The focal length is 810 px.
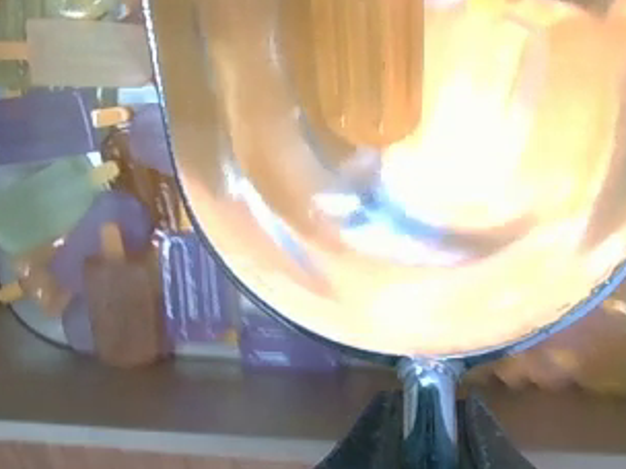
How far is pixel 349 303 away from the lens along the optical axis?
10.6 centimetres

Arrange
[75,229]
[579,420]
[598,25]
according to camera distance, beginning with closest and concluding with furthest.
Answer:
[598,25] < [579,420] < [75,229]

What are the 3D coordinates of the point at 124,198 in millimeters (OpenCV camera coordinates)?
(-45, -8, 208)

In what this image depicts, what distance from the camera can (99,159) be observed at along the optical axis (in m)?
0.207

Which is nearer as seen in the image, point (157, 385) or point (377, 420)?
point (377, 420)

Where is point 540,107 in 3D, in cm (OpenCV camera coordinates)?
(2.7, -1.5, 9.7)

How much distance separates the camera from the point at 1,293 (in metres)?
0.218

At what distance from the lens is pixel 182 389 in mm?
194

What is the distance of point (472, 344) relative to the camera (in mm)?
104

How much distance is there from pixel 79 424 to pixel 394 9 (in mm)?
109

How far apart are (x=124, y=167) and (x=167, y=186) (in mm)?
11

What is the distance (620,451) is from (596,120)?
96 millimetres

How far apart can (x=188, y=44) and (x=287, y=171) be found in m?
0.020

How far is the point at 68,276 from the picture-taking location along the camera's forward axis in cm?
21.5

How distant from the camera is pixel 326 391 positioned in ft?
0.627

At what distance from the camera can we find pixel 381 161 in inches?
3.98

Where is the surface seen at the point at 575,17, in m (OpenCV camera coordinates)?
(0.031, -0.025, 0.094)

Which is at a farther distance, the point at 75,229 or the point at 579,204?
the point at 75,229

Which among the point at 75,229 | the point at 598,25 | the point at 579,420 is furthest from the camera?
the point at 75,229

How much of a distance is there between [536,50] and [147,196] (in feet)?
0.426

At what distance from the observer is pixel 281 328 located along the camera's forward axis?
0.657 feet

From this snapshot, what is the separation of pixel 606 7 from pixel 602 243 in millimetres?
29
